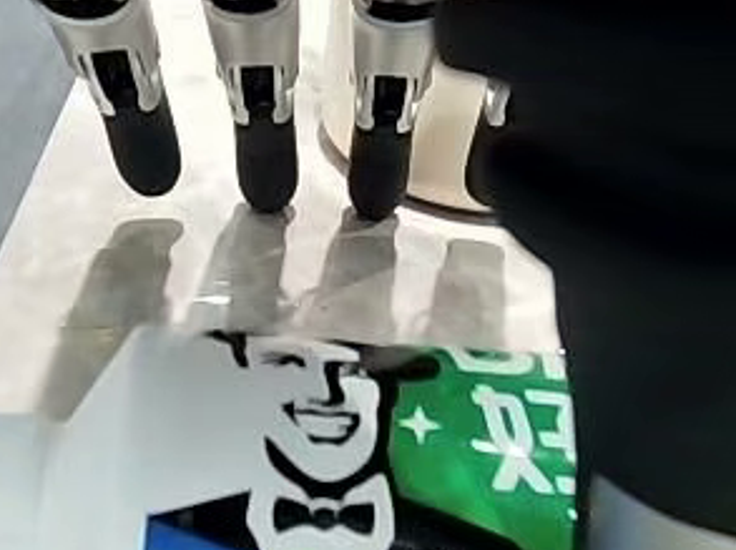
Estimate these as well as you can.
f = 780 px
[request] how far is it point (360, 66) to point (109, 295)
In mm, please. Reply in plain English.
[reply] It comes to 79 mm.
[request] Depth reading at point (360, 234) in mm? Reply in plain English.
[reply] I'd say 214 mm.
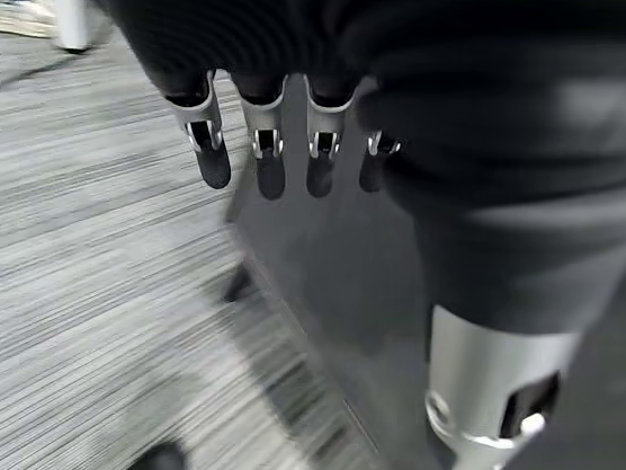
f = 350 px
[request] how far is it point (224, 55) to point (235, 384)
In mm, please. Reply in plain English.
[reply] It comes to 592 mm.
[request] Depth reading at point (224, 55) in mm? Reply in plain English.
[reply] I'd say 79 mm.
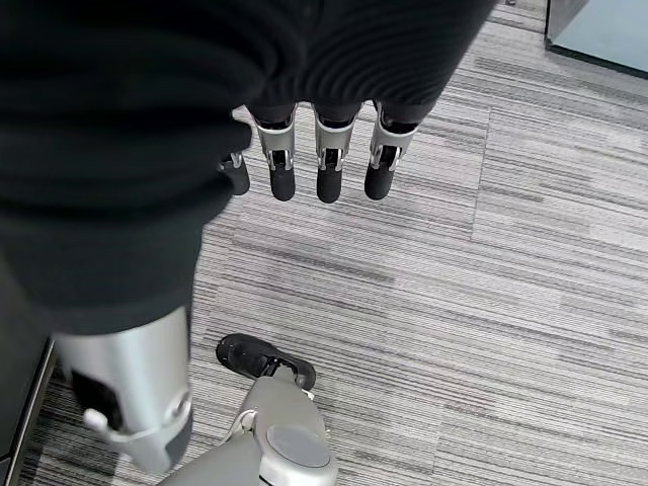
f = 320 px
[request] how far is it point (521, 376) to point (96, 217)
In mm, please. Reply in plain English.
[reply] It comes to 710 mm.
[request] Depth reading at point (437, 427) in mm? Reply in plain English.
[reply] I'd say 566 mm.
